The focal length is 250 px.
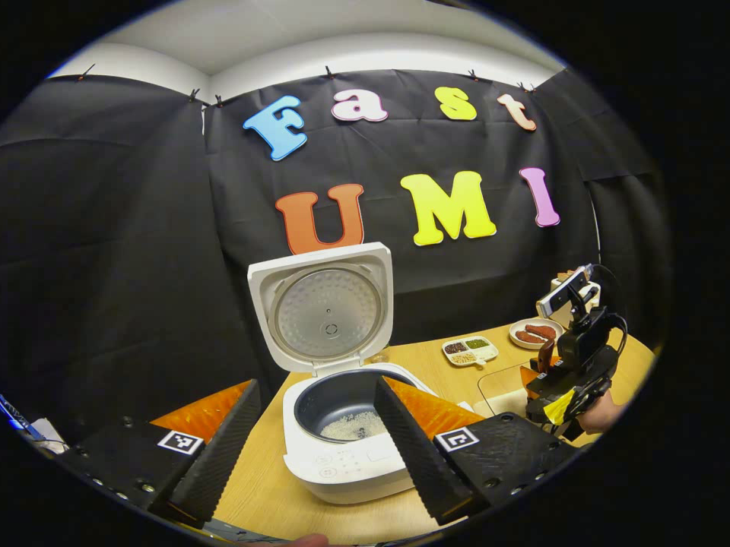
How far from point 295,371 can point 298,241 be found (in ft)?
1.75

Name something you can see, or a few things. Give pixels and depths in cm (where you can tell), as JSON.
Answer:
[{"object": "little rice", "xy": [354, 425], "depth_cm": 33.4}, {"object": "white rice cooker", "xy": [339, 463]}]

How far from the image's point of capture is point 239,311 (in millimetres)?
781

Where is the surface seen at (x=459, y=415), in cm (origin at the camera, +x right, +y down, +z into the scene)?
(4.9, 7.5, 9.0)

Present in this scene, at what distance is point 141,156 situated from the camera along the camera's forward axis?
422 millimetres

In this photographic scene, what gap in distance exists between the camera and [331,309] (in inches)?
14.82

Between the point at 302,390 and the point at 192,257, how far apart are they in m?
0.60

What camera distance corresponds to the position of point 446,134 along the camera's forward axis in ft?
2.46

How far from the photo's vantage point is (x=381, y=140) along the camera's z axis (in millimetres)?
756

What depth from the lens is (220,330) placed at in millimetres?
693

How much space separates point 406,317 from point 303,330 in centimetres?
49.8

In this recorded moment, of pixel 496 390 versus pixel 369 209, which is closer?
pixel 496 390

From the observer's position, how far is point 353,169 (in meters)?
0.77

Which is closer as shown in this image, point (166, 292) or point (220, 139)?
point (166, 292)

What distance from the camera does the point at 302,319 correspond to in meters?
0.37

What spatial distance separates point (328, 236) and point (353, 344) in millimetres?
487

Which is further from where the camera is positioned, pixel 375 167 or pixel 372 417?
pixel 375 167

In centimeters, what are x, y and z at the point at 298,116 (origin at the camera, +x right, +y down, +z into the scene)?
(-22.4, -70.2, 73.6)
